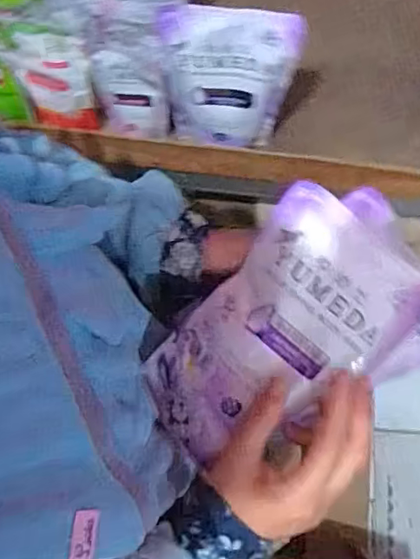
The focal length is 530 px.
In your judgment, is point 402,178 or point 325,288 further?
point 402,178

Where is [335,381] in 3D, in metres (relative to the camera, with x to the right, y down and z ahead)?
(0.083, 0.066, 0.359)

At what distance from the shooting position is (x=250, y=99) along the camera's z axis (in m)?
0.546

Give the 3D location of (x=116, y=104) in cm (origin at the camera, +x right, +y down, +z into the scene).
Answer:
(-10.6, -20.0, 59.3)

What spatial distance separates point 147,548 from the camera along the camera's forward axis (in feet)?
0.945

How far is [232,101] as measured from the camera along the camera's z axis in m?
0.553

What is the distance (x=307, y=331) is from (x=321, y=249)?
0.058m

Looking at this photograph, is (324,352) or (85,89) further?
(85,89)

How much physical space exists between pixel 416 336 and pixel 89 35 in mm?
440

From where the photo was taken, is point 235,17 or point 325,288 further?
point 235,17

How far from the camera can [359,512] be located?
1.290 metres

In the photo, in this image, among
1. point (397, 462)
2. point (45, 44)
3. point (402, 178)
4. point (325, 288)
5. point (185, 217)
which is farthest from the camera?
point (397, 462)

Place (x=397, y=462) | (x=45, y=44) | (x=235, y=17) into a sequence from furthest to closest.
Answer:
(x=397, y=462)
(x=45, y=44)
(x=235, y=17)

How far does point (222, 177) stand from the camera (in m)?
0.670

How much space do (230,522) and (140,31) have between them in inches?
18.45

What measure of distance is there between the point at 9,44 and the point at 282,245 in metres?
0.375

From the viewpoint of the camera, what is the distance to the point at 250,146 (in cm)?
62.7

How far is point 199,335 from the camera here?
397mm

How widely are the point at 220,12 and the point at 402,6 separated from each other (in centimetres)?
37.9

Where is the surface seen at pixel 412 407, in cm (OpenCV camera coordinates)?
(50.3, 31.4, 135.4)

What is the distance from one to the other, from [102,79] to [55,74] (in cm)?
4.9

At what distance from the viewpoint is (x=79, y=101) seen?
0.578 m

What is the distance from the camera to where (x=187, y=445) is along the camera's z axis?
398 mm
